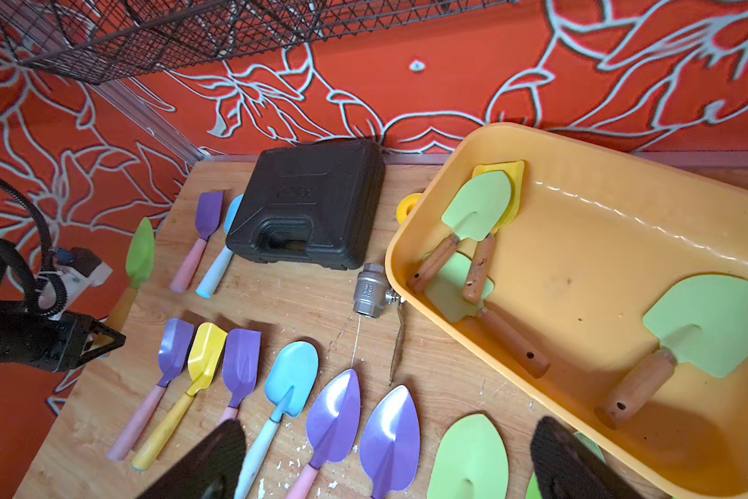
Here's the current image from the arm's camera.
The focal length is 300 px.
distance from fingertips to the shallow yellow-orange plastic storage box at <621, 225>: 38.8 cm
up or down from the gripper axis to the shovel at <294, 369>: down
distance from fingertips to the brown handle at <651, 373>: 30.8 cm
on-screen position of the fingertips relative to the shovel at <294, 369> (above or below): below
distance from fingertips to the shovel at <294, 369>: 36.5 cm
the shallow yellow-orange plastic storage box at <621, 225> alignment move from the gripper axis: 27.1 cm right and 3.4 cm down
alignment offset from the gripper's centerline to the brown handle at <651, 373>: 24.1 cm right and 12.2 cm down
